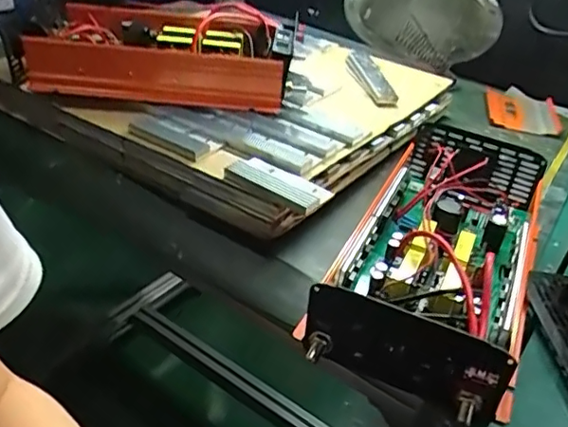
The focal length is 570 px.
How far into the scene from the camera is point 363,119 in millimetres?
677

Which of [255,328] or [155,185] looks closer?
[155,185]

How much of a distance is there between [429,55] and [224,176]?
395 millimetres

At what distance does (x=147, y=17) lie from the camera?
64.4cm

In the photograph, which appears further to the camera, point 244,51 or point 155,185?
point 244,51

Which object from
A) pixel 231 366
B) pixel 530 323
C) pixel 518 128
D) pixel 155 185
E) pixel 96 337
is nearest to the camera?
pixel 530 323

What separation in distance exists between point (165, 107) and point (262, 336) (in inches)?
25.11

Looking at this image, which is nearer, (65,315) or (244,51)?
(244,51)

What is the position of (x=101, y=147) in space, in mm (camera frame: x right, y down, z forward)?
(-177, -64, 563)

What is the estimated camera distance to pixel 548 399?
39.0cm

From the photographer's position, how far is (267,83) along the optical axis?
0.58 meters

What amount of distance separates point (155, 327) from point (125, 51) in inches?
27.60

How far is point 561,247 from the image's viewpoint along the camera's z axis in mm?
548

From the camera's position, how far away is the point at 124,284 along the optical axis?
1.43 m

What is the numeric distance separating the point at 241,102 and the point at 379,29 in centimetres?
36.6

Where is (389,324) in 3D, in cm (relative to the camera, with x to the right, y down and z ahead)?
(6.6, 6.9, 35.6)

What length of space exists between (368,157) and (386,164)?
0.05 m

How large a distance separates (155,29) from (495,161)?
38.9 centimetres

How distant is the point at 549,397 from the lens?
39.1 centimetres

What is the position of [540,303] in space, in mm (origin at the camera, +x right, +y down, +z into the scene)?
(204, 71, 450)

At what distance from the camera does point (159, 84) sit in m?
0.58

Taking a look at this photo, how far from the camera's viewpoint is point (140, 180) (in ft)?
1.78

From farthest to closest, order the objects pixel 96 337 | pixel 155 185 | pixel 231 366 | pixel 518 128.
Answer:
pixel 96 337 → pixel 231 366 → pixel 518 128 → pixel 155 185
